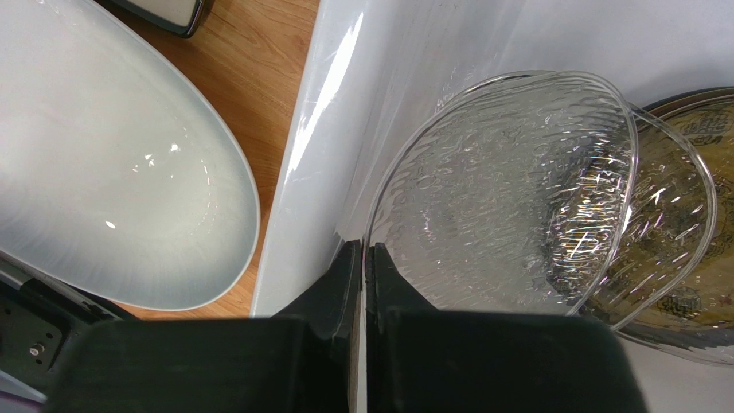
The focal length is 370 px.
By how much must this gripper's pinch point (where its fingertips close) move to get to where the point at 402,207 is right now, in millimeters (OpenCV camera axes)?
(20, -16, 24)

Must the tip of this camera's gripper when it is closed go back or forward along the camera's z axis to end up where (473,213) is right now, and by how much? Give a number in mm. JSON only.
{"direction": "forward", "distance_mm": 34}

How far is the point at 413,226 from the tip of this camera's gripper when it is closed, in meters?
0.038

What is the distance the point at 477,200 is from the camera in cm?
18.2

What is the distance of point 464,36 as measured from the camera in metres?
0.200

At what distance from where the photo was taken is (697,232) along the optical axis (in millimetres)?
197

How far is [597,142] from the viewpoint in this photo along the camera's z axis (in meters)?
0.183

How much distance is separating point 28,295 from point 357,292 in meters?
0.373

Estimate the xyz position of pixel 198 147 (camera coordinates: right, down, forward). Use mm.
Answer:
(-105, -37, 236)

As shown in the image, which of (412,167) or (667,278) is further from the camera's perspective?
(667,278)

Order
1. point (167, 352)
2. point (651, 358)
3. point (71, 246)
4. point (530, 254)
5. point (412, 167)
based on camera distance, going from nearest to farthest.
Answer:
point (167, 352)
point (412, 167)
point (530, 254)
point (651, 358)
point (71, 246)

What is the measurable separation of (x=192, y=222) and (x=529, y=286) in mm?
224

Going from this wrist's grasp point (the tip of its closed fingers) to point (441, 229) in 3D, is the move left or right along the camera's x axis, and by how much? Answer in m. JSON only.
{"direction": "right", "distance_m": 0.039}

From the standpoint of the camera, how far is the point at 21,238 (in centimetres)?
26.4

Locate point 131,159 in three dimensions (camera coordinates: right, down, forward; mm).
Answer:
(-158, -31, 252)

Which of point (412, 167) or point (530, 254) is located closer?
point (412, 167)

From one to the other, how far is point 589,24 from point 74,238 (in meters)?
0.359

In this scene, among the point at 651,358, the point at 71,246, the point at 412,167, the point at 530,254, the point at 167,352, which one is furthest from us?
the point at 71,246

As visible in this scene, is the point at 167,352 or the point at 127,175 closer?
the point at 167,352

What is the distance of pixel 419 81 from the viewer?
0.209m

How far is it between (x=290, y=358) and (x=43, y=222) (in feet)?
1.073

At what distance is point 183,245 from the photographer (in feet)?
0.883

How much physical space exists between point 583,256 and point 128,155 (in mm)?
292

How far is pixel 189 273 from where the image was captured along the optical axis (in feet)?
0.871

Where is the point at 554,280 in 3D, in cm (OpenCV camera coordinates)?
(10.7, 4.2, 20.4)

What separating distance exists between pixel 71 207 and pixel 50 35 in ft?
0.386

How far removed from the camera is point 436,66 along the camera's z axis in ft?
0.677
